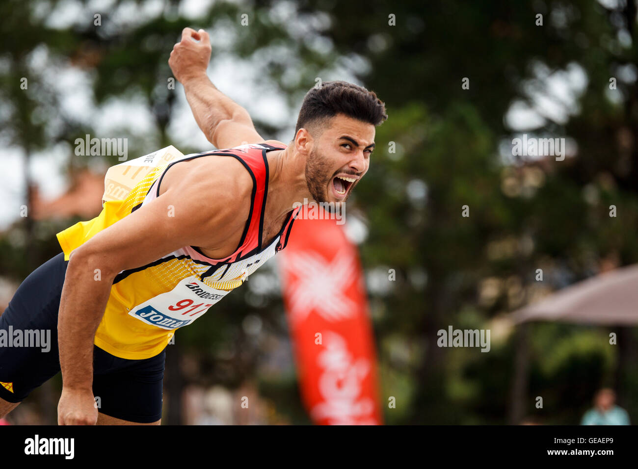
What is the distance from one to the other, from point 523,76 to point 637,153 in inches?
119

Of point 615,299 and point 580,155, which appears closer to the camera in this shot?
point 615,299

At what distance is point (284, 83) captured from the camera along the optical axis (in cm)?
2472

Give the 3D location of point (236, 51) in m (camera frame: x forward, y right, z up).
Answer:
(23.81, -1.39, 3.10)

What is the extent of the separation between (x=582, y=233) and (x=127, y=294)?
21.4m

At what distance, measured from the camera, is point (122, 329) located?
5504 millimetres

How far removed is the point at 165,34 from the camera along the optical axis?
2419cm

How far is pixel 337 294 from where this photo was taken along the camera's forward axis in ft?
67.3

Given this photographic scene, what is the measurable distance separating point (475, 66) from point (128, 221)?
950 inches

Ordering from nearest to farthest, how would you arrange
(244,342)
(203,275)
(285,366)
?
(203,275), (244,342), (285,366)

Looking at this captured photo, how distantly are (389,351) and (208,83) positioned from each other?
25592mm

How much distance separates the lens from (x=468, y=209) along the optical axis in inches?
978

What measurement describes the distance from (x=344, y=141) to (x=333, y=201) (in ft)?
0.78

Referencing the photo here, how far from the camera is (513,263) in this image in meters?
28.5

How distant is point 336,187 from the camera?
201 inches

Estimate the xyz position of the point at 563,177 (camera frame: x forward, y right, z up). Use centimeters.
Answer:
(2736, 475, 111)

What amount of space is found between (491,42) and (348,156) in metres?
23.4

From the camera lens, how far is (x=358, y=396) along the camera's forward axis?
19859 millimetres

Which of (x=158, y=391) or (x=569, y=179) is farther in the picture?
(x=569, y=179)

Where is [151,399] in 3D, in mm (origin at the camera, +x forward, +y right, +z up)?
(6160, -734, -724)

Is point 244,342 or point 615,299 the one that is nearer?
point 615,299

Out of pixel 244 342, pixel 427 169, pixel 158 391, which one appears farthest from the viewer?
pixel 244 342

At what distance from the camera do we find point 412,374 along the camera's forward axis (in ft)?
106
